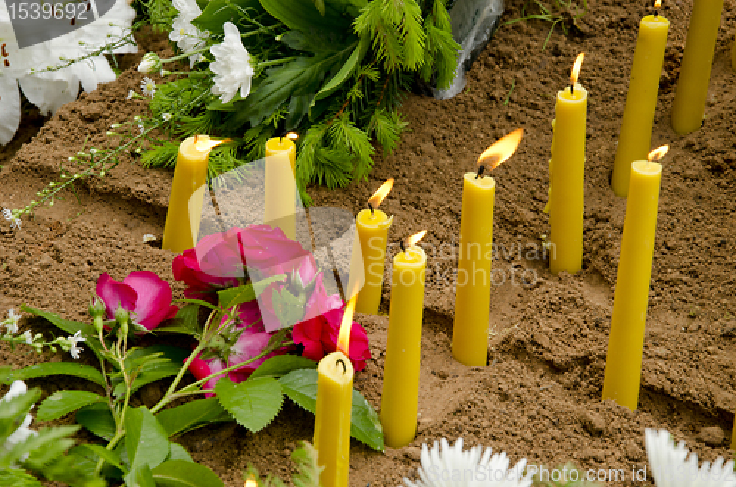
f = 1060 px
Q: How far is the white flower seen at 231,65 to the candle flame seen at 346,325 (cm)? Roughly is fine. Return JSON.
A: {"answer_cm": 34}
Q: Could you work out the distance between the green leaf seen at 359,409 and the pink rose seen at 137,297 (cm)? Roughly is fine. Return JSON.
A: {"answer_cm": 16}
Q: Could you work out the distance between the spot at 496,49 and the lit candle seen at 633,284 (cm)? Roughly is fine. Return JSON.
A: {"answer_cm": 38}
